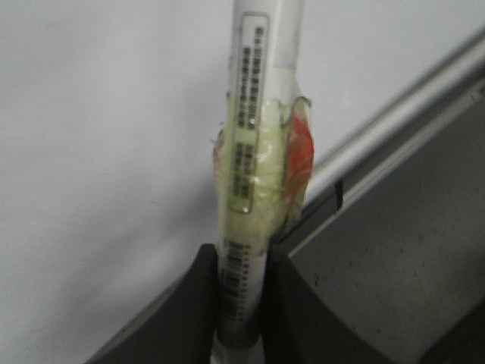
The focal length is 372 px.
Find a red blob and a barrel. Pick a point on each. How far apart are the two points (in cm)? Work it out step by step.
Red blob: pixel (300, 151), depth ≈ 9.6 cm
Barrel: pixel (254, 151), depth ≈ 8.4 cm
Difference in the image plane ≈ 1.3 cm
Depth difference = 9.6 − 8.4 = 1.2 cm
Distance = √(difference in the image plane² + depth difference²) = √(1.3² + 1.2²) = 1.8 cm
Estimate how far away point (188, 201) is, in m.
0.189
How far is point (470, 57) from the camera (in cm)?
21.5
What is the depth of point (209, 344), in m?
0.077
